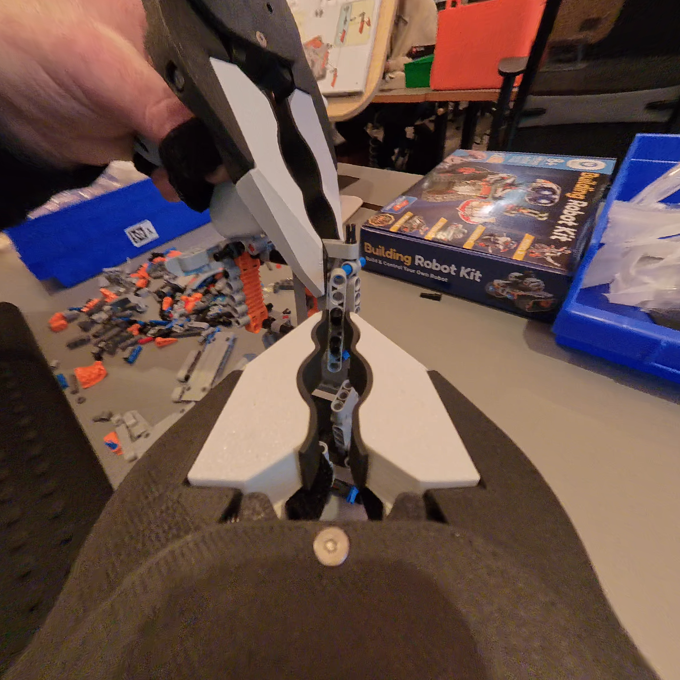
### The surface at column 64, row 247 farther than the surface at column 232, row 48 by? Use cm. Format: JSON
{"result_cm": 29.3}

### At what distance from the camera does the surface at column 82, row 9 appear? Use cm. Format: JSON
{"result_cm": 12.2}

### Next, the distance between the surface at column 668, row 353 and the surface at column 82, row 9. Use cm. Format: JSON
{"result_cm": 38.4}

